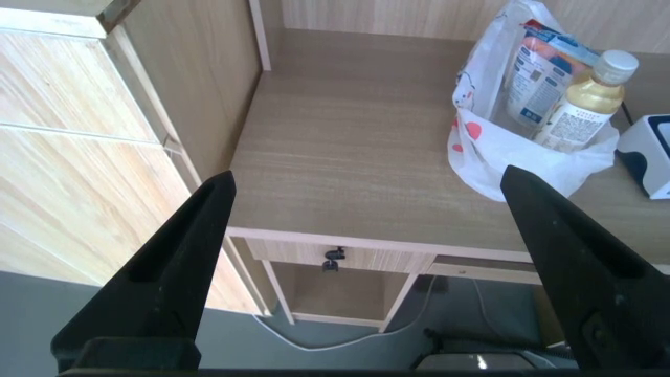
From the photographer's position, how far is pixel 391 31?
0.696 m

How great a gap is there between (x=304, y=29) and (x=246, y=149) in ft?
1.086

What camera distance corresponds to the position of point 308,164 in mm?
516

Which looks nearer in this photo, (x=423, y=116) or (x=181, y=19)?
(x=181, y=19)

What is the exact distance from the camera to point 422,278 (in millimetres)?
1151

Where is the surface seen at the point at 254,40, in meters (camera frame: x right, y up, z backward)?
(-0.130, 0.262, -0.588)

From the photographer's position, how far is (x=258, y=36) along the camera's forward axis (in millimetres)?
575

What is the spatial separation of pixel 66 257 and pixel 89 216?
34.3cm

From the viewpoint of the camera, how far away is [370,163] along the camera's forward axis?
520mm

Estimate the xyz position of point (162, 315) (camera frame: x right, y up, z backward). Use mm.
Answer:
(-39, -28, -80)

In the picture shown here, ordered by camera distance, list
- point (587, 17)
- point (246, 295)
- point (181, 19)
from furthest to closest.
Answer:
point (246, 295)
point (587, 17)
point (181, 19)

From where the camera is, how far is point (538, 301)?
42.24 inches

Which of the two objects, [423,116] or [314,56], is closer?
[423,116]

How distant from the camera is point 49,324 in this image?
3.511ft

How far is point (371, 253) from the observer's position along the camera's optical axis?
519 millimetres

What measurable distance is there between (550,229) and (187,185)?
439 mm

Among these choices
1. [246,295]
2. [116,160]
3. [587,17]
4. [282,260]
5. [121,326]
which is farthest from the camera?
[246,295]

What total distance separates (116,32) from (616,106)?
1.756 feet

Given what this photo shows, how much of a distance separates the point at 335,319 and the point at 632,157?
0.780m

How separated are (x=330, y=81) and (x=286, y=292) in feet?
1.674

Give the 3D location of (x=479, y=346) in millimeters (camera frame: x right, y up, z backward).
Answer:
(441, -448, -1029)

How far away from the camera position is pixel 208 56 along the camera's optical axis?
0.447 m

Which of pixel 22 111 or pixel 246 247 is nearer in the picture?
pixel 22 111
